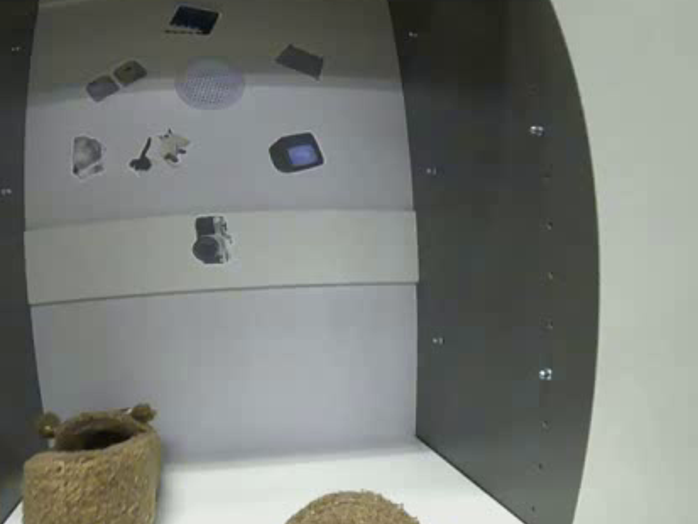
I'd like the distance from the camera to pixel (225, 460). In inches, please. 17 inches
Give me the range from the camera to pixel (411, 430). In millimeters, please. 487 millimeters
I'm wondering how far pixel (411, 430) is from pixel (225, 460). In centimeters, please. 18 centimeters
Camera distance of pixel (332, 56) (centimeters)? 51 centimeters
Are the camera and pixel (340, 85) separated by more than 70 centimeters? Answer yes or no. no
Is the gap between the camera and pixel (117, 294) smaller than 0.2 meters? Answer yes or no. no
